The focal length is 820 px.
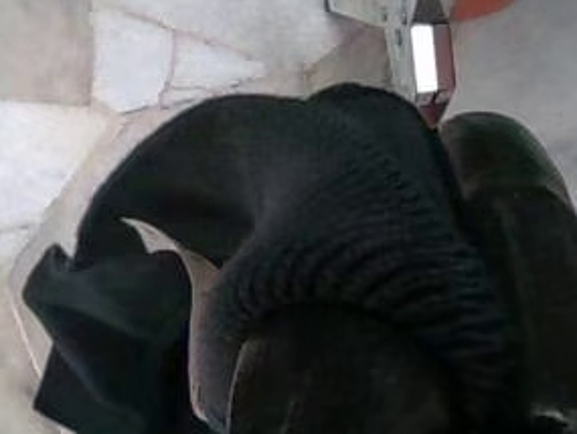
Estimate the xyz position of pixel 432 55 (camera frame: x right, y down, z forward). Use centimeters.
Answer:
(7.3, -8.1, 41.3)

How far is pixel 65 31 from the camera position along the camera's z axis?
781 millimetres

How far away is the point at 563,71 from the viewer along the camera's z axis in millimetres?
766

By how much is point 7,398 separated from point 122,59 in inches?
12.44

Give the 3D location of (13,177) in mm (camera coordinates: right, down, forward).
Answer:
(-244, -35, 743)

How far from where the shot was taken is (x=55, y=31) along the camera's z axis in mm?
781

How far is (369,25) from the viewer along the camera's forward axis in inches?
30.61

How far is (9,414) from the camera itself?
27.09 inches

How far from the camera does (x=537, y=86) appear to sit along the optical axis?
2.500 ft

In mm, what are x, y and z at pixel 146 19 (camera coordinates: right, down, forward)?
(-133, -187, 782)

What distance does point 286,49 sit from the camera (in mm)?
772

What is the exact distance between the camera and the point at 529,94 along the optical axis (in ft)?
2.49

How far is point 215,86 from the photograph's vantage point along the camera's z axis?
76.4 centimetres
